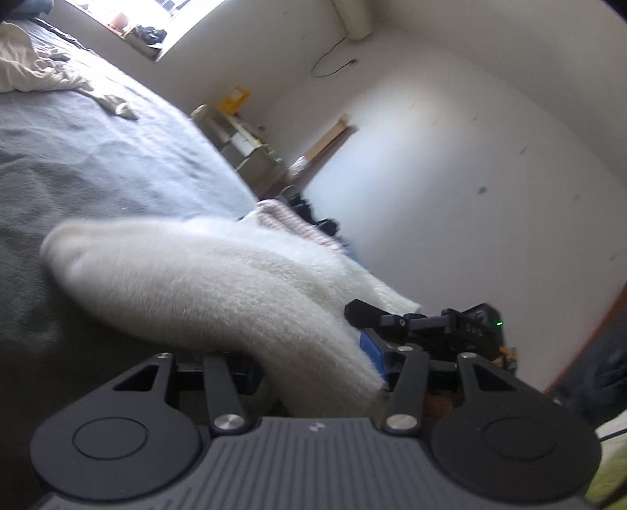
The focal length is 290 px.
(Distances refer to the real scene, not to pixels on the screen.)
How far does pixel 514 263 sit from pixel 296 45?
259.0 cm

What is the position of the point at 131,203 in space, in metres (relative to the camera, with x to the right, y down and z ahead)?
(-0.272, -0.100, 0.364)

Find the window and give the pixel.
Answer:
[183, 12]

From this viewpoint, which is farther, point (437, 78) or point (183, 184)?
point (437, 78)

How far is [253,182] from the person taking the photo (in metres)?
2.134

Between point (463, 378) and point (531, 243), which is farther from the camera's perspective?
point (531, 243)

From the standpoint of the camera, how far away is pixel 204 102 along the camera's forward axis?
204.1 cm

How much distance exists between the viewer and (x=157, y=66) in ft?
5.131

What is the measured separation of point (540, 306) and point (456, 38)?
2290mm

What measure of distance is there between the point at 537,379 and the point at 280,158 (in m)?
2.600

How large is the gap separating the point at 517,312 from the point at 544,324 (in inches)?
8.87

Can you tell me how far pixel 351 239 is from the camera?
204.2cm

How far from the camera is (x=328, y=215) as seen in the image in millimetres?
2132

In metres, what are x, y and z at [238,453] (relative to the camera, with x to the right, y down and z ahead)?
(-0.016, 0.037, 0.050)

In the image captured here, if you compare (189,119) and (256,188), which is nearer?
(189,119)

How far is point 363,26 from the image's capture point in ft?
7.012

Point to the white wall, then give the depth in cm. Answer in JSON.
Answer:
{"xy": [470, 176], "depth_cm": 178.0}

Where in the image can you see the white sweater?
[204, 283]

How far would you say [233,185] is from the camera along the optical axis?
1043 millimetres

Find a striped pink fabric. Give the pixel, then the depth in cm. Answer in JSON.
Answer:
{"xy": [285, 219], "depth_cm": 68.9}

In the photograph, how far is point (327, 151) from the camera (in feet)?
7.326

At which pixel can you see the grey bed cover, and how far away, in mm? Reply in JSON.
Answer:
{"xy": [129, 156], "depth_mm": 469}
